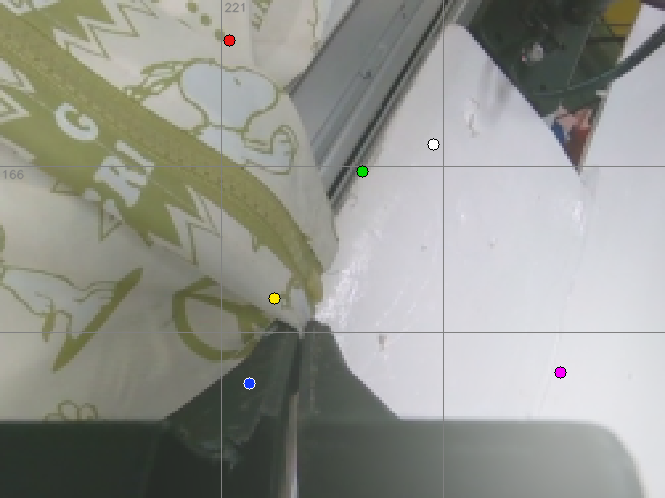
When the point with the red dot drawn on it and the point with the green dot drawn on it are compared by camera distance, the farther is the point with the green dot drawn on it.
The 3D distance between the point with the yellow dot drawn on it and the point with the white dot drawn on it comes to 15.0 centimetres.
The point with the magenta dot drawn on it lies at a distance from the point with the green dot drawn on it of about 15.4 centimetres.
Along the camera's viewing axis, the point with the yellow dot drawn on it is 14.9 centimetres out.
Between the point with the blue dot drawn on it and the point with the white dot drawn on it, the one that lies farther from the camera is the point with the white dot drawn on it.
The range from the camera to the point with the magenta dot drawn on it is 29.3 centimetres.
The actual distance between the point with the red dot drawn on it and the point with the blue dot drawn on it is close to 14.8 centimetres.
